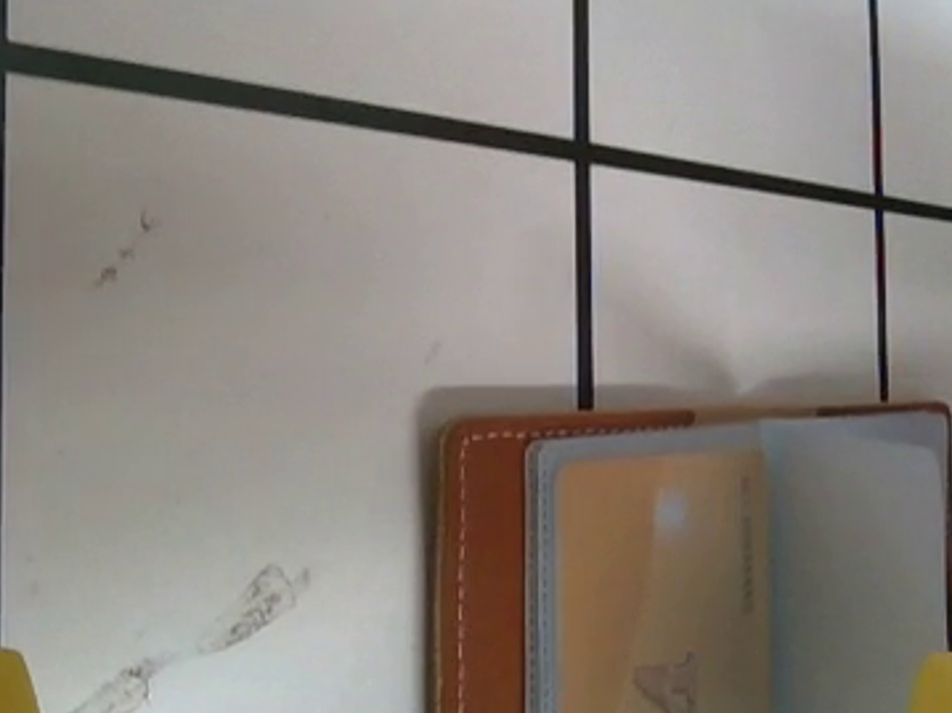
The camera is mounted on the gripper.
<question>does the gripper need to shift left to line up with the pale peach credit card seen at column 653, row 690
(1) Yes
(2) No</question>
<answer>2</answer>
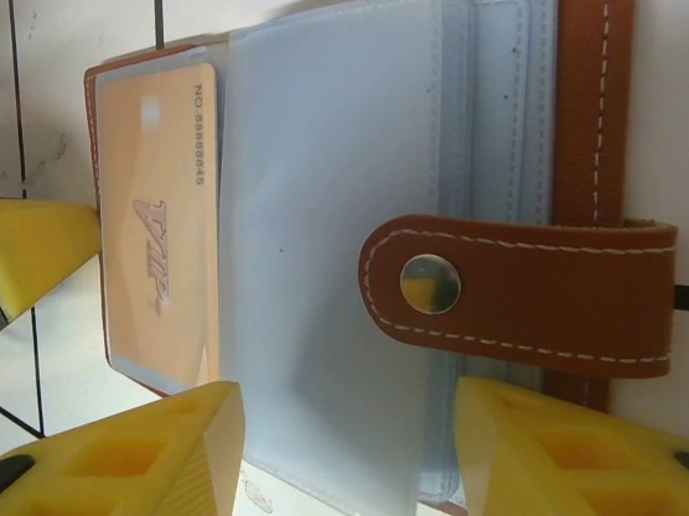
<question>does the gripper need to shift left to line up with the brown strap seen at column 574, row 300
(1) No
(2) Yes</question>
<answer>1</answer>
